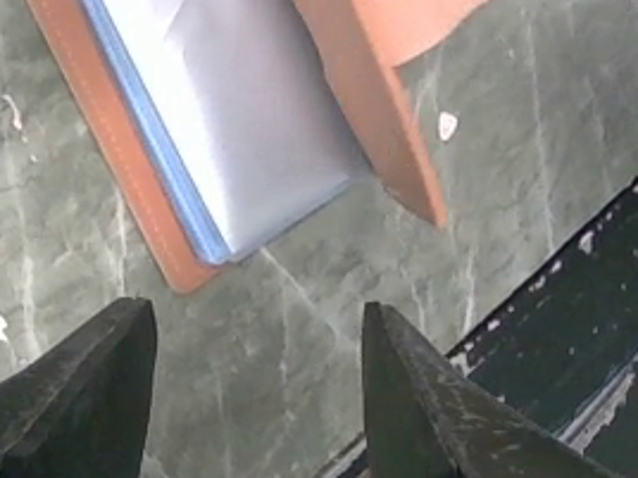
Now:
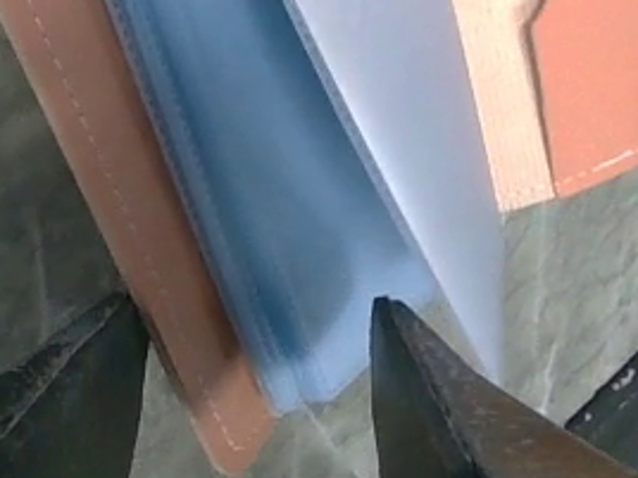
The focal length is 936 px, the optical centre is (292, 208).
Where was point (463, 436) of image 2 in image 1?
on the gripper
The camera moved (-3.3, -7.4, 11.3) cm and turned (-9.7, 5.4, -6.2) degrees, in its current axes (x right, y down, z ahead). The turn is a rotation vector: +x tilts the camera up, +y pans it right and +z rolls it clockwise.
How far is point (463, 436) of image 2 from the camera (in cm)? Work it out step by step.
Same point in image 1: it moves with the camera, so can't triangulate
Estimated depth ~ 9.0 cm
